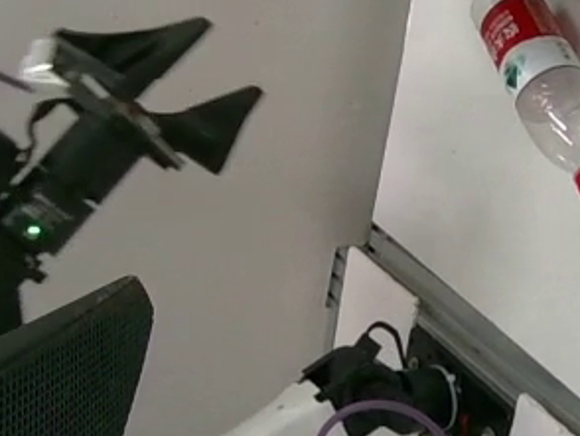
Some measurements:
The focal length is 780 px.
The distance between the lens and the surface at (x=6, y=344) is 11.3 centimeters.
Measured from the camera, the closer of the surface at (x=125, y=111) and the surface at (x=442, y=383) is the surface at (x=125, y=111).
Looking at the surface at (x=561, y=415) and the surface at (x=352, y=269), what sits nearer the lens is the surface at (x=561, y=415).
